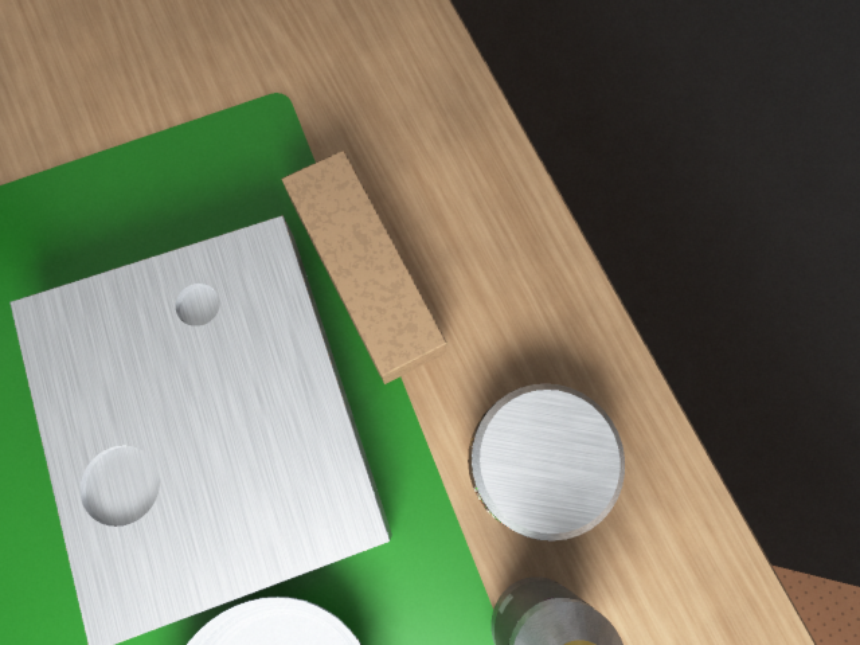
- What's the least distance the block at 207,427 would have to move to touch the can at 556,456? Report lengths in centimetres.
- 5.3 cm
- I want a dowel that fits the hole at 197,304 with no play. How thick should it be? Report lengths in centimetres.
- 2.5 cm
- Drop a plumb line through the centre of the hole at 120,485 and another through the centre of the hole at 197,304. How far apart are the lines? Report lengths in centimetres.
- 10.4 cm
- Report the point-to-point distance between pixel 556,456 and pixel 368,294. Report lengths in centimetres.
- 13.8 cm
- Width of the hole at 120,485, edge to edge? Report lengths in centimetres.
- 4.1 cm
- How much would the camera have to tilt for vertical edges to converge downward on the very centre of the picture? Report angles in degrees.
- 13 degrees
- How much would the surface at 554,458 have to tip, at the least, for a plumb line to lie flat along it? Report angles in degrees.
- 90 degrees
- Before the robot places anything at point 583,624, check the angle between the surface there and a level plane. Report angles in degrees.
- 59 degrees
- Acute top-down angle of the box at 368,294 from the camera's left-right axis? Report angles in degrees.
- 62 degrees
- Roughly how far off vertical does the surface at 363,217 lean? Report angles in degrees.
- 90 degrees
